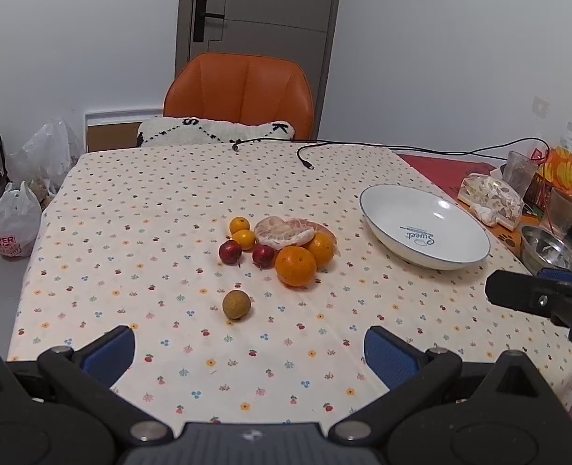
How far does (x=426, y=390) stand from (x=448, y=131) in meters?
1.356

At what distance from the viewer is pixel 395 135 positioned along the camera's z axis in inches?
59.03

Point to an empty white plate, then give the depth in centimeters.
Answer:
(426, 225), 52.6 centimeters

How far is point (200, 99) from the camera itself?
1058 mm

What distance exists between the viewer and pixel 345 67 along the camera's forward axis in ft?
5.807

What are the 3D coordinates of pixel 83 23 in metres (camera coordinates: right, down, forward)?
(-0.980, -1.073, 1.294)

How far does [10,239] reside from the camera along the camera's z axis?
120.7 centimetres

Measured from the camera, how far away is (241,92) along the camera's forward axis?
1.091 m

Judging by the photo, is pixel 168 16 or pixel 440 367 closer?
pixel 440 367

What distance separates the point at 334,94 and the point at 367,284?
1761 mm

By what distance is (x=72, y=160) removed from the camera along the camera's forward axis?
1.446 m

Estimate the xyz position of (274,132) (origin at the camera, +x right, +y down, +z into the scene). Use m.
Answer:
(-0.033, -0.302, 1.023)

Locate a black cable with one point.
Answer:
(339, 143)

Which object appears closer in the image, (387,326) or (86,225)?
(387,326)

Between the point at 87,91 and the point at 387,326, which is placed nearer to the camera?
the point at 387,326

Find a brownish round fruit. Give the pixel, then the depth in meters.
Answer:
[236,304], 0.310 meters

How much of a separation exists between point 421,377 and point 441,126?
1.375 m

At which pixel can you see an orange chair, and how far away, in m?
[238,94], 1.092 m

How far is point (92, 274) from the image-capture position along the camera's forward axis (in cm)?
33.0

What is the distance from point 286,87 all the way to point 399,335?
932 mm

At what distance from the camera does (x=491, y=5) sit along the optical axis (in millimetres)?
867
